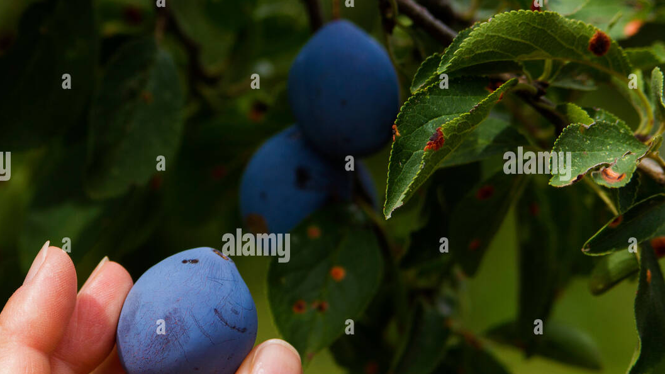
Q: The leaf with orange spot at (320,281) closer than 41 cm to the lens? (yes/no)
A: yes
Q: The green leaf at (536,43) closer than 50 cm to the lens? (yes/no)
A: yes
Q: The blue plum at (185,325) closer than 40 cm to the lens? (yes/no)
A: yes
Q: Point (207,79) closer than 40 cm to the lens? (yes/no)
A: yes
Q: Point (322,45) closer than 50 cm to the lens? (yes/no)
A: yes
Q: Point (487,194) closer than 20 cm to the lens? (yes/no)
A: no
